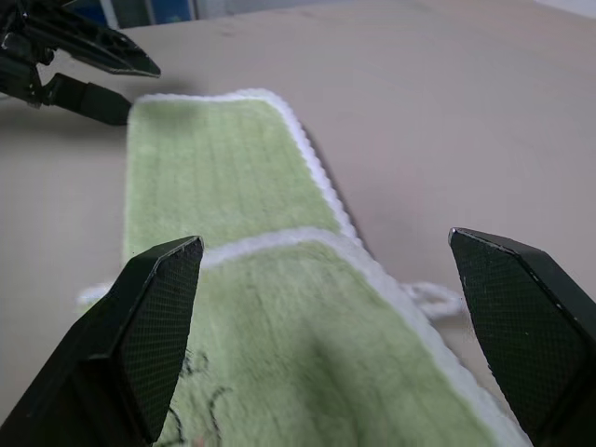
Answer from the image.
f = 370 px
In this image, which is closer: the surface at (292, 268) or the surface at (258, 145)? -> surface at (292, 268)
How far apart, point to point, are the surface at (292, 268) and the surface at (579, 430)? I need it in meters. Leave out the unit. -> 0.126
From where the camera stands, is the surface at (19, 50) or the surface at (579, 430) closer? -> surface at (579, 430)
